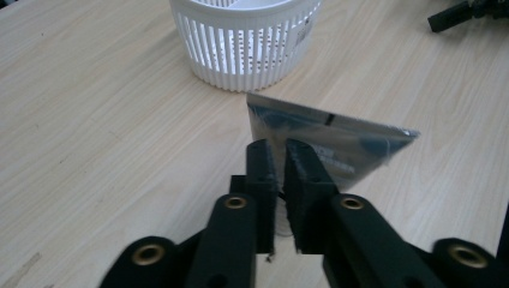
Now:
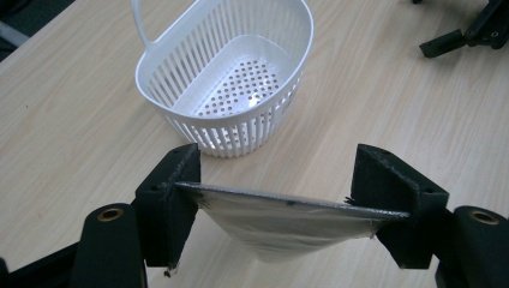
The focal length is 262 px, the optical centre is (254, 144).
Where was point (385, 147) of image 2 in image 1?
[392, 100]
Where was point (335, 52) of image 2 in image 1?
[347, 19]
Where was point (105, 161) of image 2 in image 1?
[112, 85]
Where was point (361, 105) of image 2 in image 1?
[371, 63]
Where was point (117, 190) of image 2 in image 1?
[120, 111]
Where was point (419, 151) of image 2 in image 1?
[426, 106]
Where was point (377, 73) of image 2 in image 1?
[387, 40]
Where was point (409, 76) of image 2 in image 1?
[418, 45]
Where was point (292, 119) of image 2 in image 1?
[302, 68]
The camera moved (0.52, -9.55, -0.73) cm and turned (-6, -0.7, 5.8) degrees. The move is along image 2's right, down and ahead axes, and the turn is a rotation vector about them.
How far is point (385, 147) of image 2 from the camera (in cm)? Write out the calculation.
Match in image 1: (392, 100)
Lens distortion: small
With the camera's turn undone = (392, 100) rotated by (6, 0.7, -5.8) degrees = (393, 56)
Disparity in y = 56 − 147 = -91 px
Pixels from centre = 56 − 144 = -88 px
Depth = (focal length × move down − pixels from centre × move ahead) / disparity = (262 × (-9.55) − (-88) × (-0.73)) / (-91) = (-2502.1 − 64.24) / (-91) = -2566.34 / (-91) = 28.2 cm
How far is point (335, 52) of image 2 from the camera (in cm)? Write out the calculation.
Match in image 1: (347, 19)
Lens distortion: small
With the camera's turn undone = (347, 19) rotated by (6, 0.7, -5.8) degrees = (341, -27)
Disparity in y = -27 − 52 = -79 px
Pixels from centre = -27 − 144 = -171 px
Depth = (focal length × move down − pixels from centre × move ahead) / disparity = (262 × (-9.55) − (-171) × (-0.73)) / (-79) = (-2502.1 − 124.83) / (-79) = -2626.93 / (-79) = 33.3 cm
